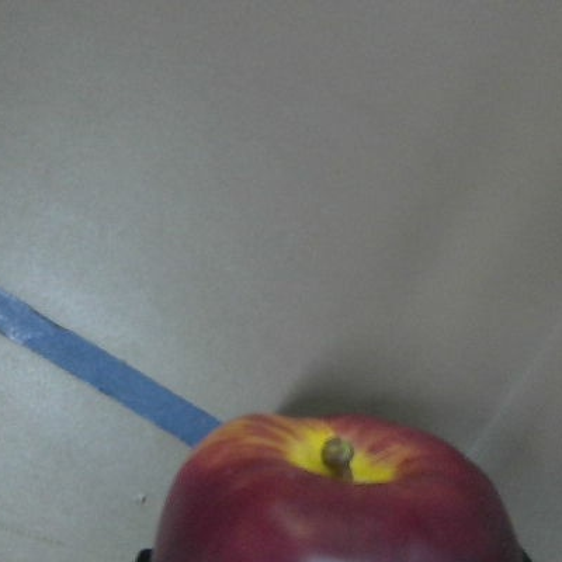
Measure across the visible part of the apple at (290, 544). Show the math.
Actual span: about 6.9 cm
Edges: (155, 544), (517, 544)
Apparent span = 517 - 155 = 362 px
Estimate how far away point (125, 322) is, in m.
0.17
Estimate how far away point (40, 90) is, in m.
0.16
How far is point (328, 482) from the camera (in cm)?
12.3
